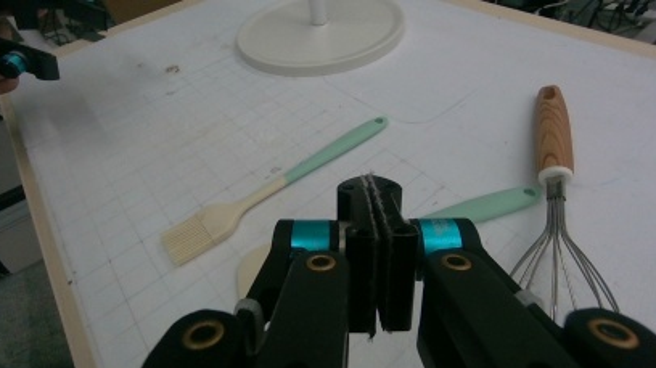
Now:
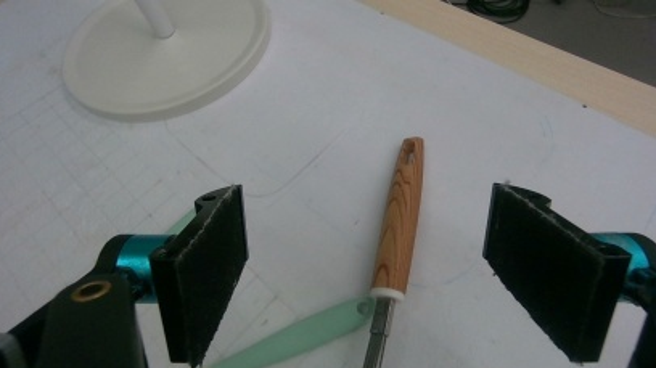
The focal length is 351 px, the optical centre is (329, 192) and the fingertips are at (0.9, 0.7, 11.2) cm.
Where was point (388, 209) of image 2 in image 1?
[541, 124]
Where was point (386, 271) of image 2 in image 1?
[554, 157]
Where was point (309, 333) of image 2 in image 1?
[483, 206]
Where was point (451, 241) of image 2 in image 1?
[599, 157]
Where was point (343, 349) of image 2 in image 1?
[513, 223]
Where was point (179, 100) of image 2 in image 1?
[337, 60]
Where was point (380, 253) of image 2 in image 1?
[543, 148]
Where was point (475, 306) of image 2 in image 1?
[634, 201]
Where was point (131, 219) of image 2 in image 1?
[302, 133]
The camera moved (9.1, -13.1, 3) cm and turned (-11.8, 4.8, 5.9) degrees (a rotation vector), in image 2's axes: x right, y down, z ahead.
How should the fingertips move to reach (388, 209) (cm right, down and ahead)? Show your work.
In image 1: (541, 124)
Lens distortion: small
Without the rotation = (541, 124) rotated by (11.8, -4.8, -5.9) degrees = (504, 29)
Disparity in y = 29 - 209 = -180 px
Pixels from centre = 29 - 192 = -163 px
Depth = (focal length · move down - pixels from centre · move ahead) / disparity = (351 · (-13.1) - (-163) · 3) / (-180) = (-4598.1 - (-489)) / (-180) = -4109.1 / (-180) = 22.8 cm
Right of the camera = (x - centre x) · depth / focal length = (388 - 329) · 22.8 / 351 = 3.8 cm
Down from the camera = (y - centre y) · depth / focal length = (209 - 192) · 22.8 / 351 = 1.1 cm
From the fingertips = (right, down, depth) - fingertips = (3.8, 1.1, 22.8) - (0.9, 0.7, 11.2) = (2.9, 0.4, 11.6) cm
Between the fingers? no
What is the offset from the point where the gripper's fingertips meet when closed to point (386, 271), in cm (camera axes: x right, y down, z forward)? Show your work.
In image 1: (554, 157)
Lens distortion: small
Without the rotation = (554, 157) rotated by (11.8, -4.8, -5.9) degrees = (516, 63)
Disparity in y = 63 - 271 = -208 px
Pixels from centre = 63 - 192 = -129 px
Depth = (focal length · move down - pixels from centre · move ahead) / disparity = (351 · (-13.1) - (-129) · 3) / (-208) = (-4598.1 - (-387)) / (-208) = -4211.1 / (-208) = 20.2 cm
Right of the camera = (x - centre x) · depth / focal length = (386 - 329) · 20.2 / 351 = 3.3 cm
Down from the camera = (y - centre y) · depth / focal length = (271 - 192) · 20.2 / 351 = 4.5 cm
From the fingertips = (right, down, depth) - fingertips = (3.3, 4.5, 20.2) - (0.9, 0.7, 11.2) = (2.4, 3.8, 9.0) cm
Between the fingers? no
